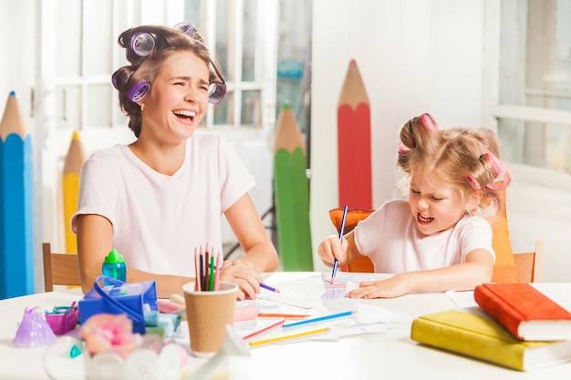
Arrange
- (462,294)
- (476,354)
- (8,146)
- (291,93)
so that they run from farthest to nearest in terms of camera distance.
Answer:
(291,93) → (8,146) → (462,294) → (476,354)

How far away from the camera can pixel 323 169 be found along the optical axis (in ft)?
11.8

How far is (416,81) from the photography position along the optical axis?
357cm

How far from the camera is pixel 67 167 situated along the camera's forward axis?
3170 millimetres

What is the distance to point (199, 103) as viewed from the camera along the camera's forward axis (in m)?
1.95

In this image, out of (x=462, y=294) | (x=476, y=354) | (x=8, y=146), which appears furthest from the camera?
(x=8, y=146)

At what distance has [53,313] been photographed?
53.0 inches

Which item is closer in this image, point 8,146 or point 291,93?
point 8,146

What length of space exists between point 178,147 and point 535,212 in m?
1.72

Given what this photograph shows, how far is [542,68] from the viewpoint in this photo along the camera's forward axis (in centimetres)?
322

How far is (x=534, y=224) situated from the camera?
3180mm

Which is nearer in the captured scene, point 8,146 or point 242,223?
point 242,223

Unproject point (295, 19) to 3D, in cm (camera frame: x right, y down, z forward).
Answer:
(5, -76, 363)

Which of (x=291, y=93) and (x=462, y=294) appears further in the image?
(x=291, y=93)

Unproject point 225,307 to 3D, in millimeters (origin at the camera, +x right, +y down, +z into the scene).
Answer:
(-86, 169, 1170)

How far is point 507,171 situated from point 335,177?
5.65 ft

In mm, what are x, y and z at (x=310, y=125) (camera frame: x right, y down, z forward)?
(111, -287, 3611)

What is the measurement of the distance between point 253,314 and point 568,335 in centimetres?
50

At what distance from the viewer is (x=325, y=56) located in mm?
3529

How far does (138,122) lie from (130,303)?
0.92 m

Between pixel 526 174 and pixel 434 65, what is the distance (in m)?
0.64

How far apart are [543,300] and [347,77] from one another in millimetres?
2331

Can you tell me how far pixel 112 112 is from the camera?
3.39 m
